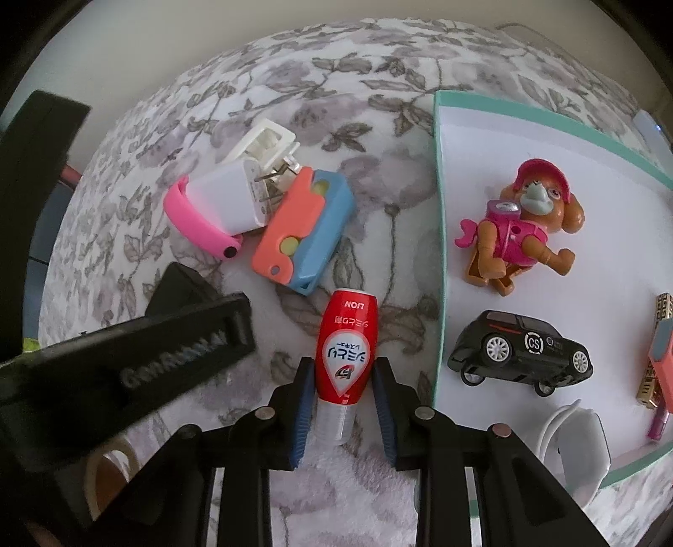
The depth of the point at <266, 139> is 146 millimeters.
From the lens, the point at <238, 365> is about 144 millimeters away.
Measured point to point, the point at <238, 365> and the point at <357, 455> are 86 millimeters apart.
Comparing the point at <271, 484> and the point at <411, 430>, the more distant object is the point at <271, 484>.
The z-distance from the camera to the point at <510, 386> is 105 millimeters.
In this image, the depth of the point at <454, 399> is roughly 111 millimeters.
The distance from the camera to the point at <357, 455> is 118 millimeters.
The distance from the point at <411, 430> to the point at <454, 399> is 52 millimeters.
